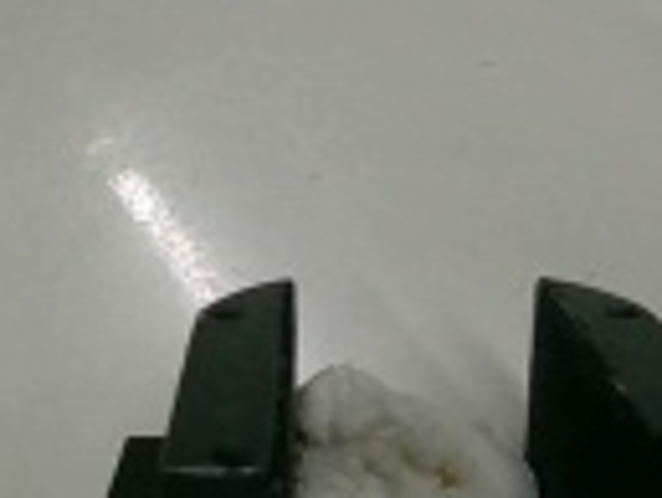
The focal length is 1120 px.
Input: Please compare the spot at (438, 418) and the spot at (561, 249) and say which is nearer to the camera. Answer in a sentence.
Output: Pretty sure it's the spot at (438, 418).
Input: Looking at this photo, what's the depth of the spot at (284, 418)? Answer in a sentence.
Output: It's roughly 0.077 metres from the lens.
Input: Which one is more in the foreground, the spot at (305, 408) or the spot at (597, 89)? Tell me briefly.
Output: the spot at (305, 408)
